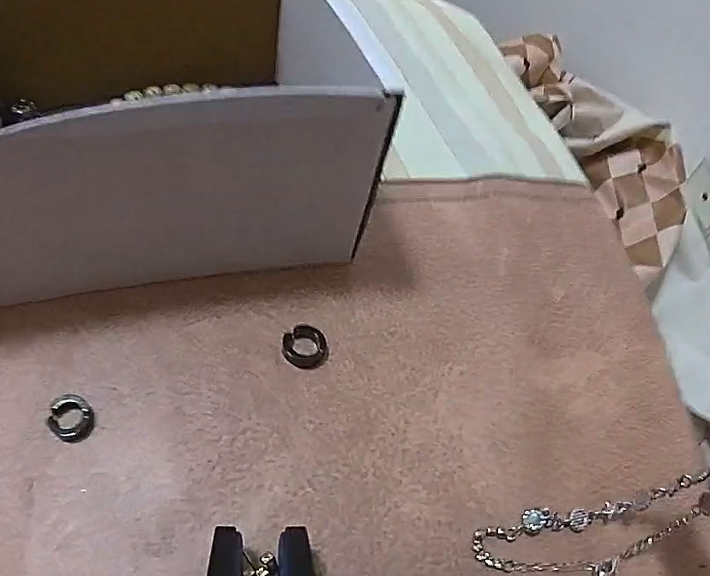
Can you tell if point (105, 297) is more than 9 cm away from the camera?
yes

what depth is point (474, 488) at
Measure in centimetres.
about 14.5 cm

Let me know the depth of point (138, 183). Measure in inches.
about 5.0 in

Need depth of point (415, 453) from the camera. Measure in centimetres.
about 14.8 cm

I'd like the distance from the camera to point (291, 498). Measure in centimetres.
about 13.2 cm

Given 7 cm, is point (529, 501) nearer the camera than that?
no

